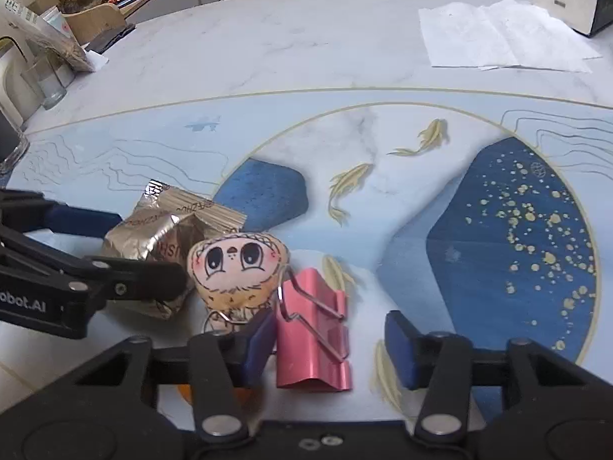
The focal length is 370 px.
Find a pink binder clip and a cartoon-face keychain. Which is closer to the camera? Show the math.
Pink binder clip: at (311, 312), depth ≈ 14.5 cm
Cartoon-face keychain: at (236, 269), depth ≈ 17.3 cm
Comparison: 14.5 < 17.3
Closer to the camera: pink binder clip
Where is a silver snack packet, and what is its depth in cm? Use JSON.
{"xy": [170, 217], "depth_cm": 18.7}
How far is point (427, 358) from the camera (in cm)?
9.6
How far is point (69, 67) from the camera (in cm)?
46.7
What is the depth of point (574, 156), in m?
0.220
